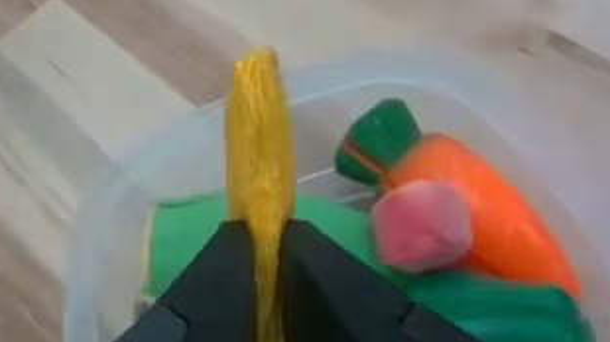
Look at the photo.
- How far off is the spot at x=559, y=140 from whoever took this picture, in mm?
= 275
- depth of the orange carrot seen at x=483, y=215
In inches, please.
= 8.6
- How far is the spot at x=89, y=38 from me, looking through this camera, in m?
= 0.316
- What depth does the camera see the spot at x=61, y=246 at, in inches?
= 10.3
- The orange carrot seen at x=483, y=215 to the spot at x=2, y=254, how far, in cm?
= 19.2
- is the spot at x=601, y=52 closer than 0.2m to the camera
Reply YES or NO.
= NO
